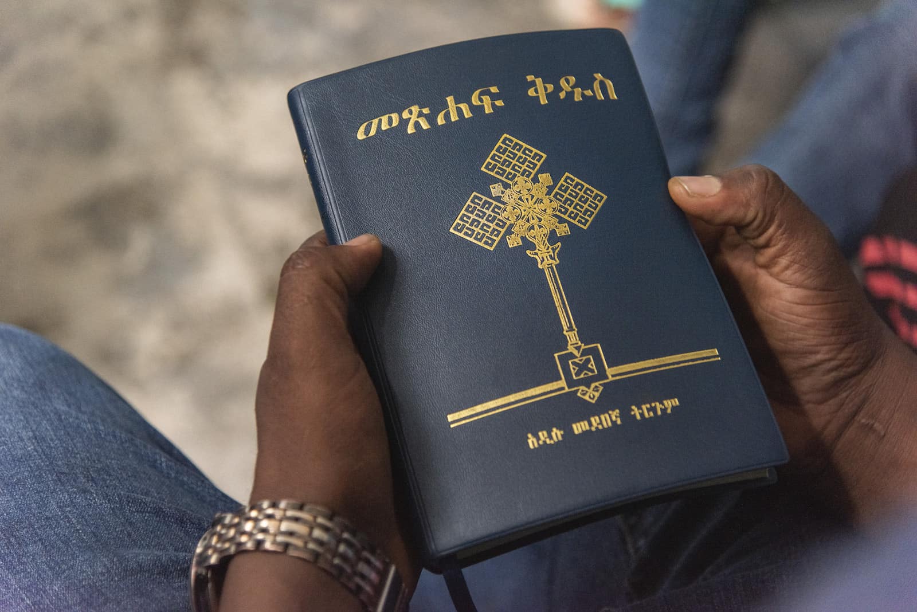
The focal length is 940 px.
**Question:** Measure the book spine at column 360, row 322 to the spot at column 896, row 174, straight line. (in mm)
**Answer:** Roughly 318 mm.

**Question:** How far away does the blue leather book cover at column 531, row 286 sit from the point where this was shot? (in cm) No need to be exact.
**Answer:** The depth is 38 cm.

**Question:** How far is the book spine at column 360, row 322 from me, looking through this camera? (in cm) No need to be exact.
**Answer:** Roughly 38 cm from the viewpoint.

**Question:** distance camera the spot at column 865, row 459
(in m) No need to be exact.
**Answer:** The spot at column 865, row 459 sits about 0.43 m away.

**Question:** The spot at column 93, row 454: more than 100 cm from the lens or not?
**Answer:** Nope

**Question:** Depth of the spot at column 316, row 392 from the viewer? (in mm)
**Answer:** It's about 369 mm away.

